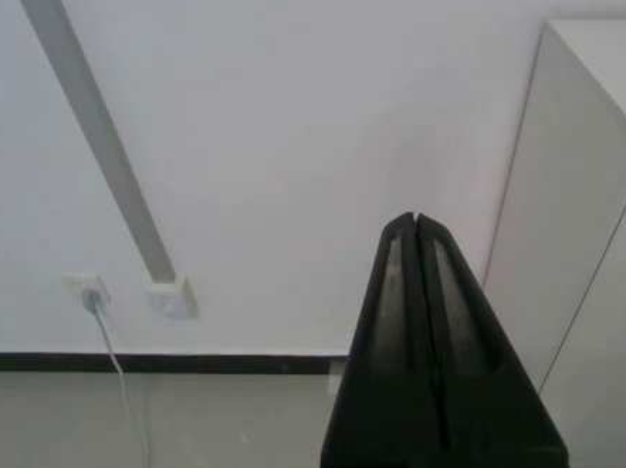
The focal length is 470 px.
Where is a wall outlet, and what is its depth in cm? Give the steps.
Pixel: (172, 299)
Endpoints: (151, 304), (193, 295)
Size in the image = √((193 - 151)² + (304 - 295)²) = 43 px
Actual size ≈ 7.1 cm
Depth = focal length · actual size / size in the image = 470 · 7.1 / 43 = 77.6 cm
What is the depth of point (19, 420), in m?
0.907
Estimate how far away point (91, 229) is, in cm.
70.5
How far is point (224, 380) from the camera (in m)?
0.954
